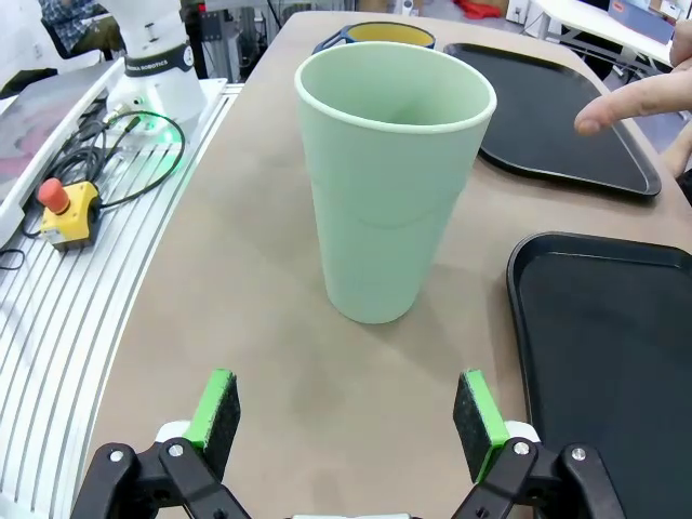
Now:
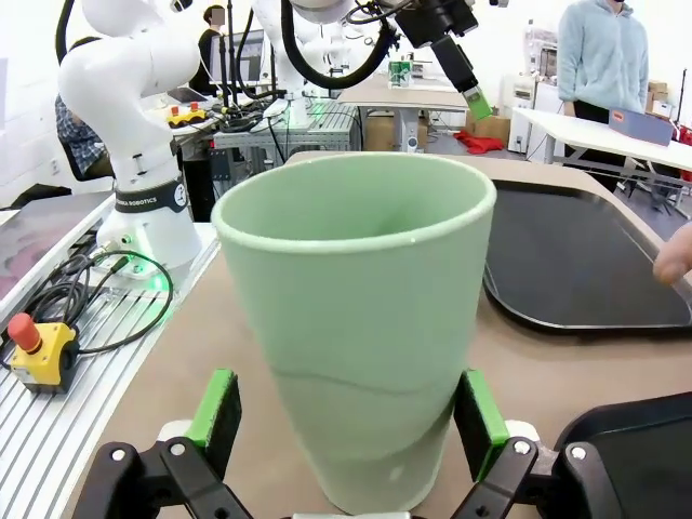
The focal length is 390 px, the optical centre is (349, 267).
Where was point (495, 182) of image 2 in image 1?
[485, 48]
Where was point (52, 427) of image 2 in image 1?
[82, 281]
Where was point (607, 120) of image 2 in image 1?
[606, 8]
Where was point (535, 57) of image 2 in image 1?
out of view
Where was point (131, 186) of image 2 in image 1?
[142, 52]
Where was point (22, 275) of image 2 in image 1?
[36, 150]
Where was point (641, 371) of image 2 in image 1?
[595, 217]
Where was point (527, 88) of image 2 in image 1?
out of view
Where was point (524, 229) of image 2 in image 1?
[508, 91]
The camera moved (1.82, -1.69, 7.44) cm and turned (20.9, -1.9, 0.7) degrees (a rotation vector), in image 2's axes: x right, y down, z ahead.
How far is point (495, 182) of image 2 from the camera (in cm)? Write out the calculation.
Same point in image 1: (485, 48)
Lens distortion: too large to triangulate
Depth by eye ≈ 55.5 cm
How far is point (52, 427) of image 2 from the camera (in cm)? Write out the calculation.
Same point in image 1: (82, 281)
Lens distortion: too large to triangulate
Depth by eye ≈ 34.8 cm
